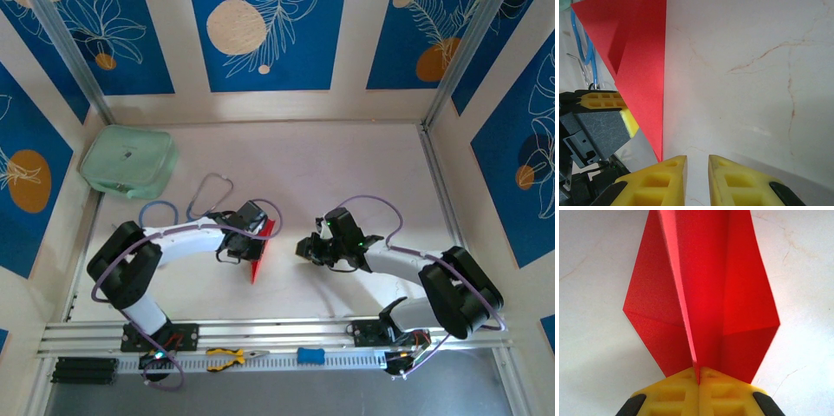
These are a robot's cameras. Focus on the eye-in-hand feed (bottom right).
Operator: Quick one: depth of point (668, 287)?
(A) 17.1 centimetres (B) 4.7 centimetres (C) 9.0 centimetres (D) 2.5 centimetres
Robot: (C) 9.0 centimetres
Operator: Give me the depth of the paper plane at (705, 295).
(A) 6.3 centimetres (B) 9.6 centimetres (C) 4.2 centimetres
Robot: (B) 9.6 centimetres
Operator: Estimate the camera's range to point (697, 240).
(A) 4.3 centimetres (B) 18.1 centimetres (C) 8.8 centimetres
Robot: (C) 8.8 centimetres
